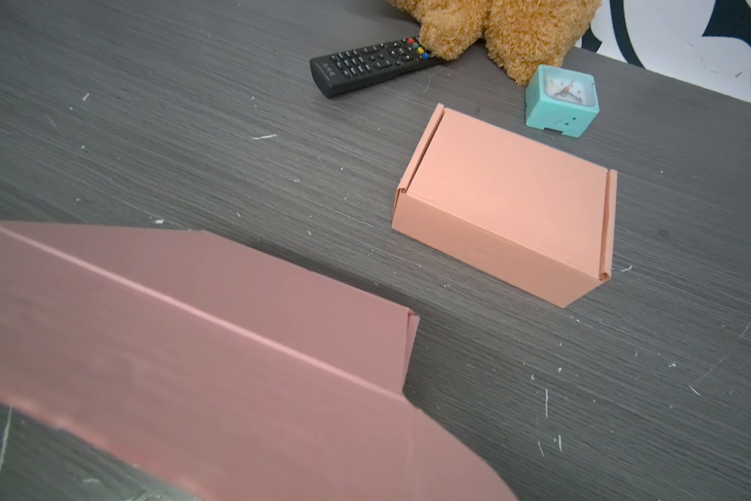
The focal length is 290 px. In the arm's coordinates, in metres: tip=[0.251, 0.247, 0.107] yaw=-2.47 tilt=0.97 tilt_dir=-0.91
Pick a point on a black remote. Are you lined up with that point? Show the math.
Black remote: at (346, 70)
Spot straight below the gripper: (371, 428)
Gap right in the picture ≈ -0.024 m
Gap up in the picture ≈ 0.301 m
Picture right, in the arm's axes = (cos(yaw), sin(yaw)) = (cos(-2.47), sin(-2.47)) = (-0.783, -0.622)
Picture up, in the arm's axes = (-sin(yaw), cos(yaw)) = (0.622, -0.783)
Move = gap right × picture right + gap up × picture up = -0.024 × (-0.783, -0.622) + 0.301 × (0.622, -0.783) = (0.206, -0.221) m
Goal = tip + move = (0.251, 0.247) + (0.206, -0.221) = (0.457, 0.026) m
Length of the move = √(0.206² + (-0.221)²) = 0.302 m
Lined up (within 0.02 m)? 0.302 ≥ 0.02, so no
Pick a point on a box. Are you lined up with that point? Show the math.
Box: at (512, 205)
Spot straight below the gripper: (371, 428)
Gap right in the picture ≈ 0.104 m
Gap up in the picture ≈ 0.133 m
Picture right, in the arm's axes = (cos(yaw), sin(yaw)) = (cos(-2.47), sin(-2.47)) = (-0.783, -0.622)
Picture up, in the arm's axes = (-sin(yaw), cos(yaw)) = (0.622, -0.783)
Move = gap right × picture right + gap up × picture up = 0.104 × (-0.783, -0.622) + 0.133 × (0.622, -0.783) = (0.001, -0.169) m
Goal = tip + move = (0.251, 0.247) + (0.001, -0.169) = (0.252, 0.078) m
Length of the move = √(0.001² + (-0.169)²) = 0.169 m
Lined up (within 0.02 m)? 0.169 ≥ 0.02, so no
